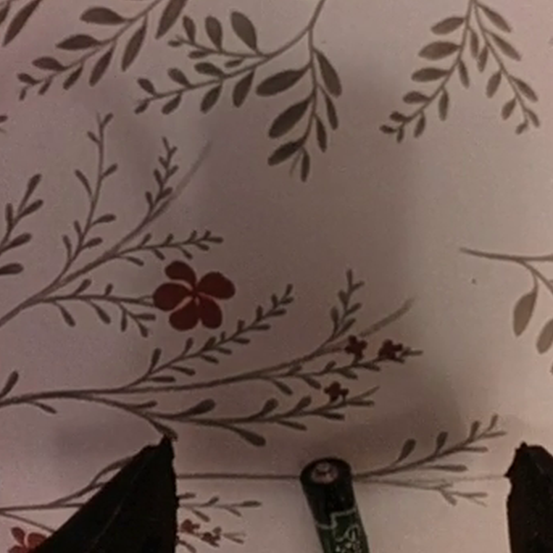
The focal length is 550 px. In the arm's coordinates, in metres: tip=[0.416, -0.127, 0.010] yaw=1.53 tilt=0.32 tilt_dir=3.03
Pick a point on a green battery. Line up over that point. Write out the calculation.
Green battery: pixel (326, 479)
Where the gripper would land: (342, 452)
Offset right in the image ≈ -0.003 m
Offset up in the image ≈ -0.003 m
Image right, in the arm's axes = (cos(yaw), sin(yaw)) = (cos(1.53), sin(1.53)) = (0.041, 0.999)
Image up, in the arm's axes = (-sin(yaw), cos(yaw)) = (-0.999, 0.041)
Move = offset right × image right + offset up × image up = -0.003 × (0.041, 0.999) + (-0.003) × (-0.999, 0.041) = (0.003, -0.003) m
Target = tip + move = (0.416, -0.127) + (0.003, -0.003) = (0.419, -0.130) m
Length of the move = √(0.003² + (-0.003)²) = 0.004 m
Lined up to begin with (within 0.02 m)? 0.004 < 0.02, so yes
